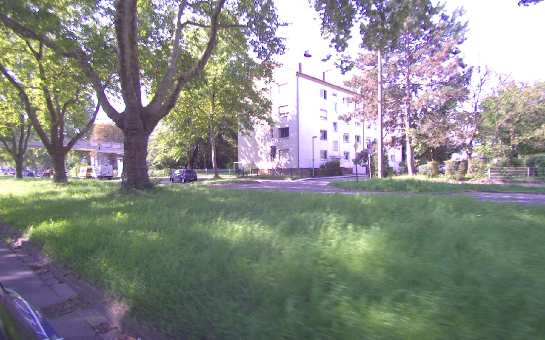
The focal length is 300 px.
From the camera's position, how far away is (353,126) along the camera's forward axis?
156 feet

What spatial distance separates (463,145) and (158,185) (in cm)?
2470

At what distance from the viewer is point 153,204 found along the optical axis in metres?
8.35

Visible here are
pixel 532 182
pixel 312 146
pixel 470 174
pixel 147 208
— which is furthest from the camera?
pixel 312 146

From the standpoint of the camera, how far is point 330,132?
42611 mm

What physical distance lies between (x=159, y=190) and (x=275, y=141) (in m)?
28.7

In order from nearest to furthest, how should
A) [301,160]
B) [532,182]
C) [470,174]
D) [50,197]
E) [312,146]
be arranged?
[50,197], [532,182], [470,174], [312,146], [301,160]

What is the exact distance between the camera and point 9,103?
79.3 ft

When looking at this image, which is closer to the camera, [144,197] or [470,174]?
[144,197]

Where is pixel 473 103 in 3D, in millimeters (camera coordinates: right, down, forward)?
(15914, -5136, 23685)

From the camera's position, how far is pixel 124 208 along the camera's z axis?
8046mm

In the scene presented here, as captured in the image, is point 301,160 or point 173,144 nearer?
point 301,160

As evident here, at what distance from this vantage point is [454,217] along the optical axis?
176 inches

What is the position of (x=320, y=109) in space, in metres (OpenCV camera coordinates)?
(6.60, -8.04, 40.79)

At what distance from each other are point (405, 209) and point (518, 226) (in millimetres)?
2275

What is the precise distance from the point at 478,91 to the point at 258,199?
68.2 ft

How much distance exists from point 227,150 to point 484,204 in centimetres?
4909

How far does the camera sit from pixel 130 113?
10.2m

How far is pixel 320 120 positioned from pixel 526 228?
37282 mm

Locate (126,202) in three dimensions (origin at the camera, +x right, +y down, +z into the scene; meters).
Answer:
(-4.40, 0.96, 8.96)

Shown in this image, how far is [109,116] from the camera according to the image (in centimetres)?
1068

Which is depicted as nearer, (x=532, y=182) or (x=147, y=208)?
(x=147, y=208)

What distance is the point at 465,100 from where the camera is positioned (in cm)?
2438
